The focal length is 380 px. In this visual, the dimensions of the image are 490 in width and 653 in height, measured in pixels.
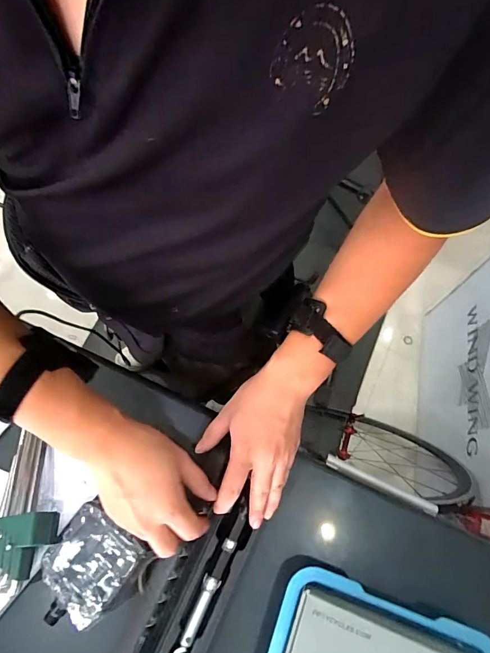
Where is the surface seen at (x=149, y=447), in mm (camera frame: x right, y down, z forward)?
(-86, 111, 333)

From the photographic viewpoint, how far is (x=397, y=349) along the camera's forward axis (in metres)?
1.417

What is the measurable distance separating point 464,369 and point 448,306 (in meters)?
0.266

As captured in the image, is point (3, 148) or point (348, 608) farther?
point (348, 608)

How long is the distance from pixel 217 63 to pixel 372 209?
244 millimetres

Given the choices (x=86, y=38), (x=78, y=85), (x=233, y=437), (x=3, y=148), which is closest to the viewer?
(x=86, y=38)

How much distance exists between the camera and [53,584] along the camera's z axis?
372 millimetres

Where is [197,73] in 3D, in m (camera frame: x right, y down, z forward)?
(-0.021, -0.111, 0.180)

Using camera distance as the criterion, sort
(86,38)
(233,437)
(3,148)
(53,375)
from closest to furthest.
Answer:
(86,38), (3,148), (53,375), (233,437)

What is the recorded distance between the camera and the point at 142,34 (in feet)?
0.549

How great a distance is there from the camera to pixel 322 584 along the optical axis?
37.2 centimetres

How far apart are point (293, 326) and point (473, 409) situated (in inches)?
34.67

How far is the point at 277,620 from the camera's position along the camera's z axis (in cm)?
36.5

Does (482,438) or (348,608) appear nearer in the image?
(348,608)

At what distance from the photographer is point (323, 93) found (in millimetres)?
182

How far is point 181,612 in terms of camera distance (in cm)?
38.4

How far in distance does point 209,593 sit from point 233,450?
0.167 m

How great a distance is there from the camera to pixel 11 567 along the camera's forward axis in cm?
37.6

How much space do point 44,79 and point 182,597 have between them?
0.460 meters

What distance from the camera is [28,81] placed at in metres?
0.195

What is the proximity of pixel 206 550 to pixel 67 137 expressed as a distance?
40.5 centimetres

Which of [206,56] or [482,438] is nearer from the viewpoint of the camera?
[206,56]

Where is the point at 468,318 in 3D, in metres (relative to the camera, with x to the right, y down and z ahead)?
(0.676, -0.014, 1.144)
